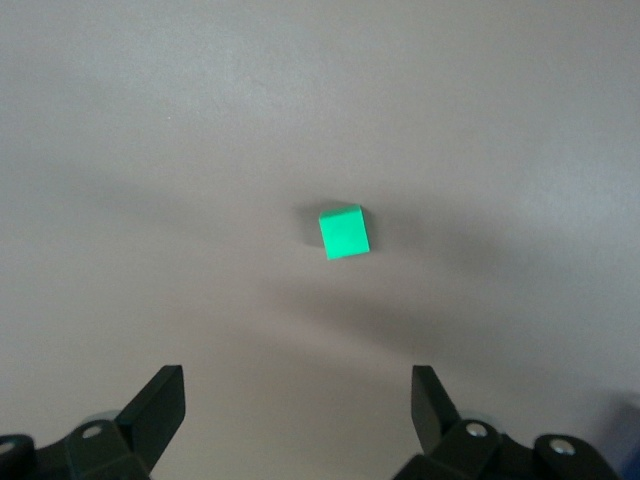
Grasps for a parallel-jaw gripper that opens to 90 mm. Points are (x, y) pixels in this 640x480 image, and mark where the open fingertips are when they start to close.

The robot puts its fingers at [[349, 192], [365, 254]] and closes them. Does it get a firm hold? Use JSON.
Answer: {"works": true}

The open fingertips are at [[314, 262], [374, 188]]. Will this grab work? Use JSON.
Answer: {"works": true}

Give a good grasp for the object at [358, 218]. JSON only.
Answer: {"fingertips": [[313, 234], [377, 220]]}

